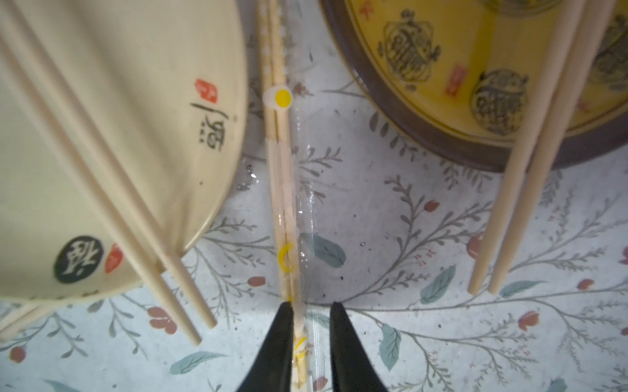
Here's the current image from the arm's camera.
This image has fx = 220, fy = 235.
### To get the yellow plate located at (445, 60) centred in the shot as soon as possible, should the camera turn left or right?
right

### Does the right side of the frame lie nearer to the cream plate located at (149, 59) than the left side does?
no

